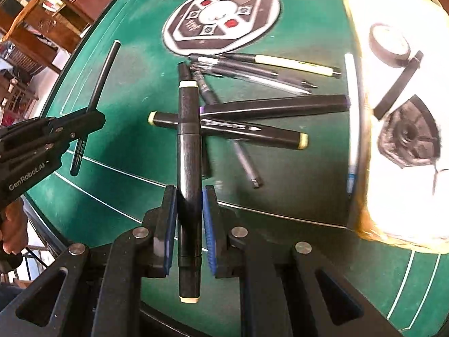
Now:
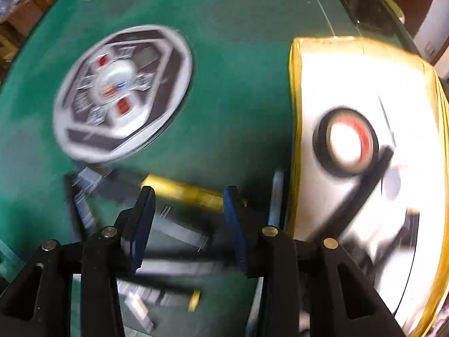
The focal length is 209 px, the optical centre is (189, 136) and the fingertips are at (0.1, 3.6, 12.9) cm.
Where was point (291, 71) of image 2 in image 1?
[345, 2]
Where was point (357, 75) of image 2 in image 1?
[389, 7]
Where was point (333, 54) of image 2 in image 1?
out of view
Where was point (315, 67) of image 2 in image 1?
[360, 0]
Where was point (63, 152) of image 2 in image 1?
[176, 55]
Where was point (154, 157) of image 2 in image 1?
[260, 47]
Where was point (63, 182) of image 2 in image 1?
[178, 69]
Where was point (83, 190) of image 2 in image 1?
[199, 70]
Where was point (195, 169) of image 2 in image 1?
[293, 52]
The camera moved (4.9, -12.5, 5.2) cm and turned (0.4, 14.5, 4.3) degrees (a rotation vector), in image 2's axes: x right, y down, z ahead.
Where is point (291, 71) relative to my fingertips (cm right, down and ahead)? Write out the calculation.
Match in image 1: (345, 2)
Lens distortion: too large to triangulate
Estimated depth ~ 15.8 cm
Right of the camera ~ 8.7 cm
Down from the camera ~ -5.7 cm
From the fingertips = (right, down, depth) - fingertips = (8.7, -5.7, 15.8) - (0.1, 3.6, 12.9) = (8.6, -9.3, 2.9) cm
Between the fingers? no
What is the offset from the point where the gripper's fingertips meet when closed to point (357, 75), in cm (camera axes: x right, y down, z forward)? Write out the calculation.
Match in image 1: (389, 7)
Lens distortion: too large to triangulate
Estimated depth ~ 13.6 cm
Right of the camera ~ 15.1 cm
Down from the camera ~ -5.5 cm
From the fingertips = (right, down, depth) - fingertips = (15.1, -5.5, 13.6) - (0.1, 3.6, 12.9) = (15.0, -9.1, 0.7) cm
Between the fingers? no
